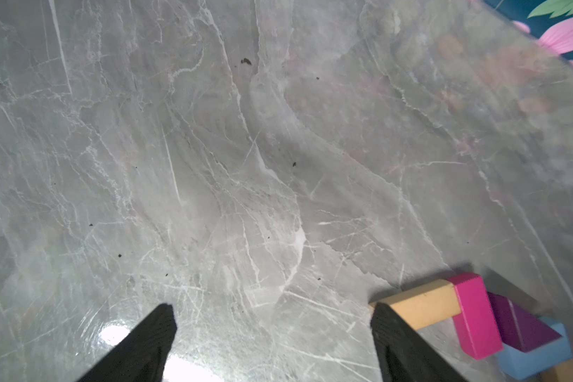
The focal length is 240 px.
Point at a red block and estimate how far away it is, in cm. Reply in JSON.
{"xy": [476, 329], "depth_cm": 20.5}
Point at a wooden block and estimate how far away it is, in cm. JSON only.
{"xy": [427, 304], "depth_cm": 20.4}
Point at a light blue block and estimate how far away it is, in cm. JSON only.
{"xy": [521, 364], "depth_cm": 20.6}
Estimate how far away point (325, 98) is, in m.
0.23
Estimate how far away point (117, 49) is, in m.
0.21
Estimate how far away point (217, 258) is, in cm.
20.1
